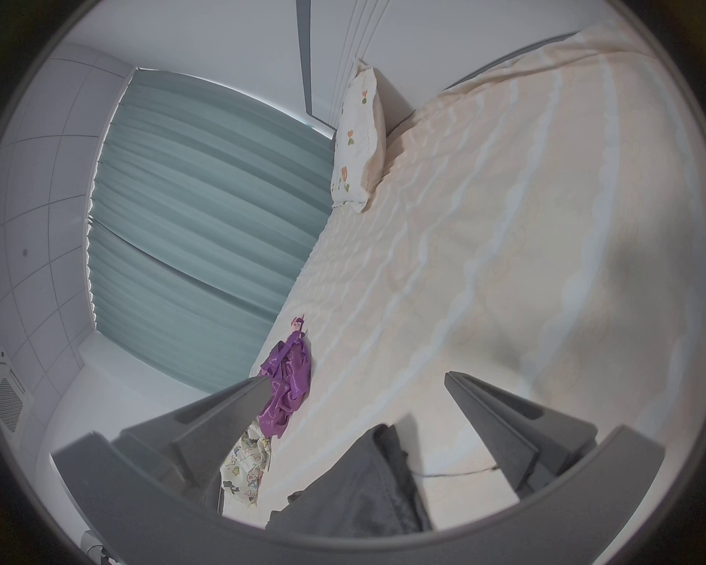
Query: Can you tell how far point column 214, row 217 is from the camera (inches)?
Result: 50.3 in
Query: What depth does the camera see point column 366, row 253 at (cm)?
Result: 36.5 cm
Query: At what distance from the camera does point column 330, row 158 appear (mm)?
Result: 1313 mm
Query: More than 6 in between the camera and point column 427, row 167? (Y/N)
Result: Y
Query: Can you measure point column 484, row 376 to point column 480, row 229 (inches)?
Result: 4.9 in
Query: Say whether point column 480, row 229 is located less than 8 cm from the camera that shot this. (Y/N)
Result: N
